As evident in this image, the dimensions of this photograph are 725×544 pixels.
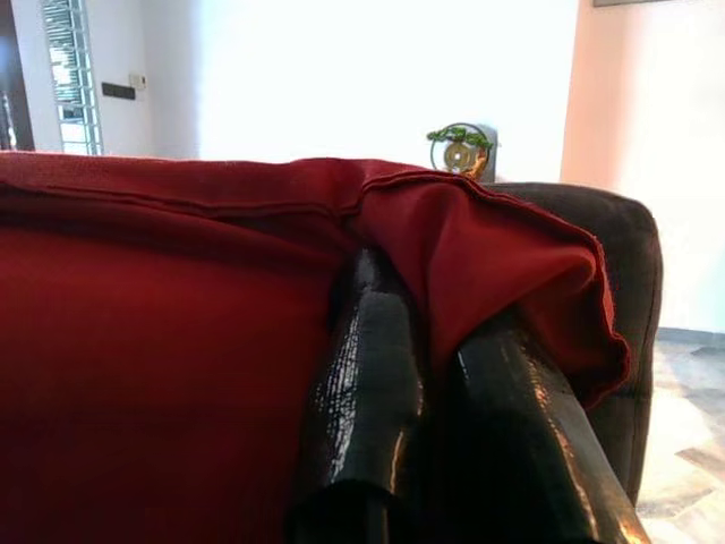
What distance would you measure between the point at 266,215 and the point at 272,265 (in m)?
0.011

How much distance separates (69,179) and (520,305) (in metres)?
0.099

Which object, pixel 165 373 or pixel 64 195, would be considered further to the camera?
pixel 64 195

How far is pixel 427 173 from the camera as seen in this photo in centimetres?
8.6

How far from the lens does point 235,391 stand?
0.079m

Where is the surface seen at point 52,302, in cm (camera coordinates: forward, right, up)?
(8.7, -5.9, -0.7)

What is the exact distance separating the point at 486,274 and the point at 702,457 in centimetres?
151.7

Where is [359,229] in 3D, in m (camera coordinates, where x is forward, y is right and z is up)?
(0.094, -0.001, 0.008)

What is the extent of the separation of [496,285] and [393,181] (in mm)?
33

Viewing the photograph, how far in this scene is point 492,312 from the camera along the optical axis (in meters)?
0.063

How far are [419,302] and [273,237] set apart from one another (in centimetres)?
4.2

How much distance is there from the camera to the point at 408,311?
0.214ft

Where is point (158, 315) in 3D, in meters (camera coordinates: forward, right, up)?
(0.087, -0.039, -0.009)

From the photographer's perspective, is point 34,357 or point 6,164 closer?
point 34,357

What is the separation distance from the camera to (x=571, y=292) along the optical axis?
7.1 cm

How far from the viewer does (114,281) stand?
92 mm

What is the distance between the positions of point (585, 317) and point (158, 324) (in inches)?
2.95

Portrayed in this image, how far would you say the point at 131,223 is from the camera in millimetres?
98

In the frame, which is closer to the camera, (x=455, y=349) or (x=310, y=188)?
(x=455, y=349)

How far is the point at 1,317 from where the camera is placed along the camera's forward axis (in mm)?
84

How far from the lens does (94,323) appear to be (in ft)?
0.276
